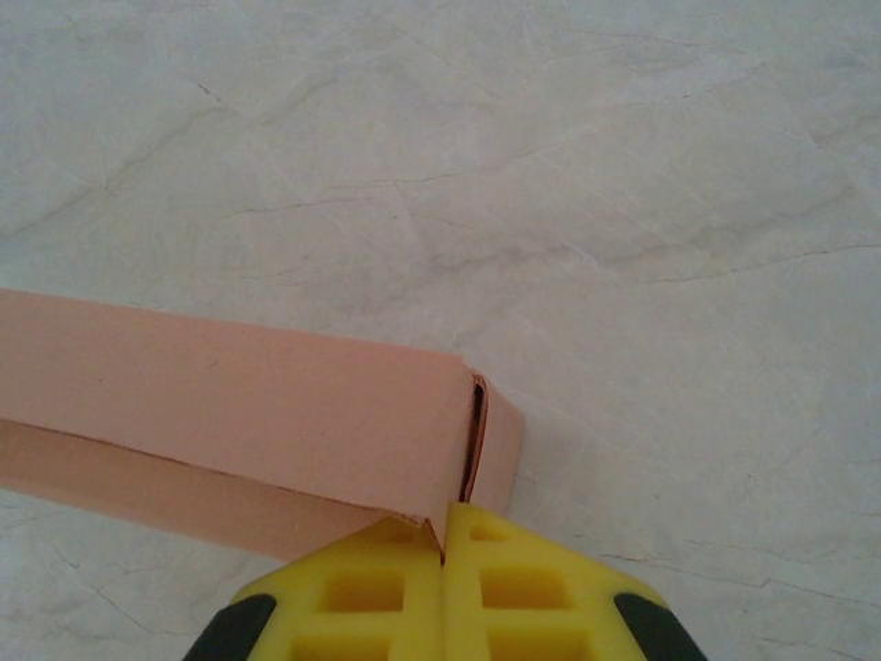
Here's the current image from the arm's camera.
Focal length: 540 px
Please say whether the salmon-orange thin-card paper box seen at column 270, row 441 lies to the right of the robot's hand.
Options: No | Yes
No
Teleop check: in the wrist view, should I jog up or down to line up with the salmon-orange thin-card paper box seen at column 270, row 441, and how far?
Up 1.4 centimeters
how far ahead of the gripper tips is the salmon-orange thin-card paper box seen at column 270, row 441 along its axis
0.7 centimeters
